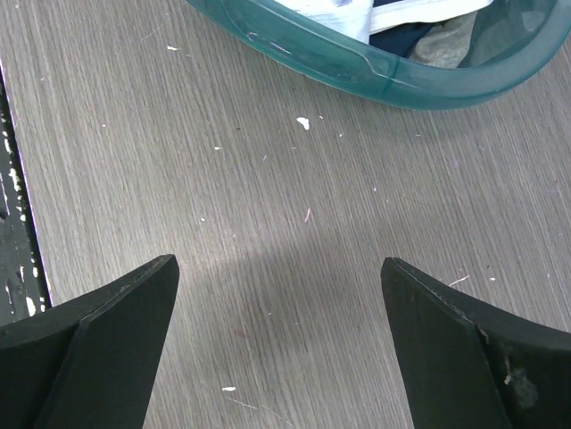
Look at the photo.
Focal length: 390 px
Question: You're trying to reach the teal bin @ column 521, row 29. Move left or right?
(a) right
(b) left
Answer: (a) right

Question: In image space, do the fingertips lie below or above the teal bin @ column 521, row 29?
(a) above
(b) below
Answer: (b) below

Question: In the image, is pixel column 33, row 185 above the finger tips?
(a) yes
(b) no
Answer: (a) yes

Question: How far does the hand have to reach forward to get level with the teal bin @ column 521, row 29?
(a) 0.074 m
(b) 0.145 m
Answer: (b) 0.145 m

